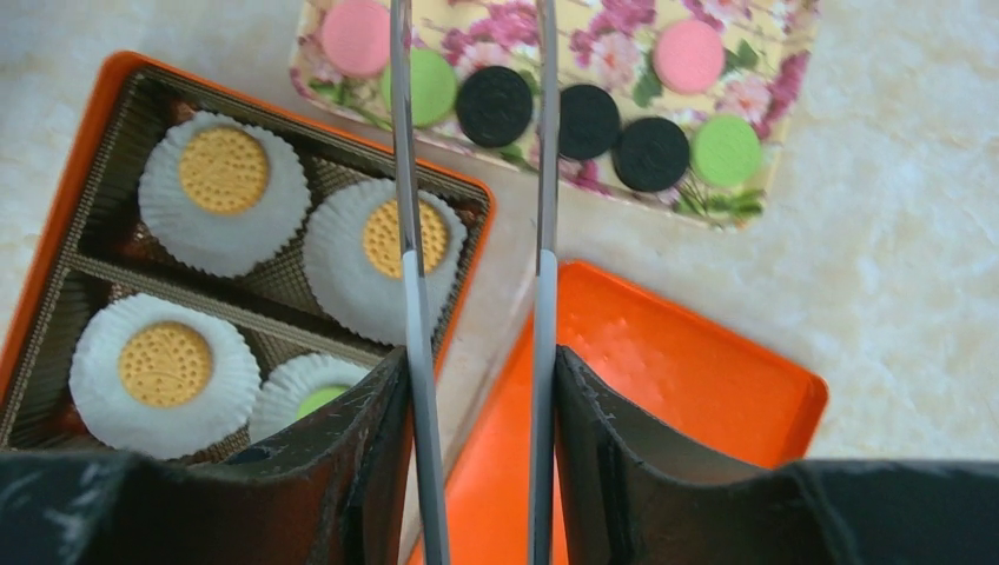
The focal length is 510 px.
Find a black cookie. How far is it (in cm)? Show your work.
Location: (494, 105)
Endpoints: (482, 68), (507, 144)
Size in pixels = √((507 - 482)² + (144 - 68)²) = 80 px
Actual size ≈ 4.6 cm
Depth = focal length · actual size / size in pixels = 510 · 4.6 / 80 = 29.3 cm
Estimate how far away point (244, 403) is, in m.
0.29
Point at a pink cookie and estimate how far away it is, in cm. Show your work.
Location: (688, 58)
Endpoints: (654, 57), (723, 57)
Size in pixels = 723 - 654 = 69 px
Actual size ≈ 4.4 cm
Depth = focal length · actual size / size in pixels = 510 · 4.4 / 69 = 32.5 cm
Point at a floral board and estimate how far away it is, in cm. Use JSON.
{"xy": [480, 32], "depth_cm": 30.6}
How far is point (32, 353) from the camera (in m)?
0.25
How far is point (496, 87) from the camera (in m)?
0.30
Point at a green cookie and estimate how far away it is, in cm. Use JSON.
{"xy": [431, 73], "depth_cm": 29.8}
